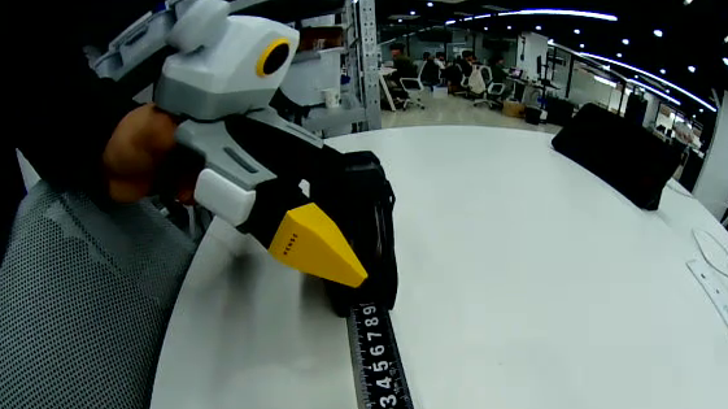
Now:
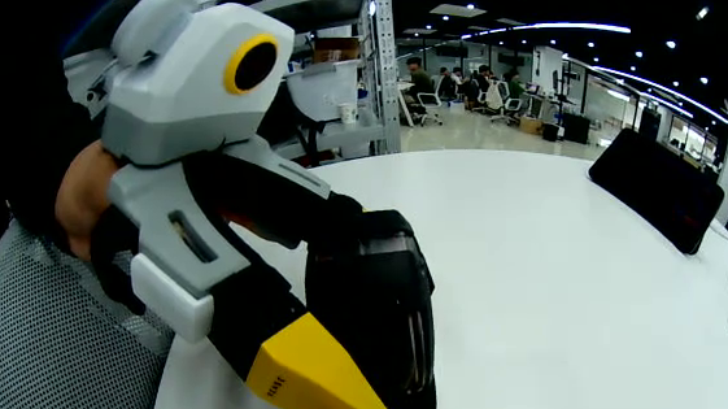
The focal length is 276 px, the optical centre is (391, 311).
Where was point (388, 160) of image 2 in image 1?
[369, 135]
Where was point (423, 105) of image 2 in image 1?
[406, 90]
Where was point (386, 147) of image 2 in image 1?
[367, 128]
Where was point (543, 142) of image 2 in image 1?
[525, 125]
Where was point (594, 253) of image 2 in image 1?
[546, 201]
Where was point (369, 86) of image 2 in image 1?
[351, 72]
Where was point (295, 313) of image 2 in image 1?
[306, 201]
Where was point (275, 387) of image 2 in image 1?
[290, 244]
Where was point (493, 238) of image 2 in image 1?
[455, 189]
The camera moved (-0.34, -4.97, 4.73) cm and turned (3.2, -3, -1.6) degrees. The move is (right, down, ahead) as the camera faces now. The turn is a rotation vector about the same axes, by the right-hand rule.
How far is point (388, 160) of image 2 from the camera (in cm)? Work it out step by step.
Match in image 1: (369, 135)
Lens distortion: too large to triangulate
Estimated depth ≈ 38.3 cm
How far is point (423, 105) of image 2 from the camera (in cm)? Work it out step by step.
Match in image 1: (406, 90)
Lens distortion: too large to triangulate
Estimated depth ≈ 332.5 cm
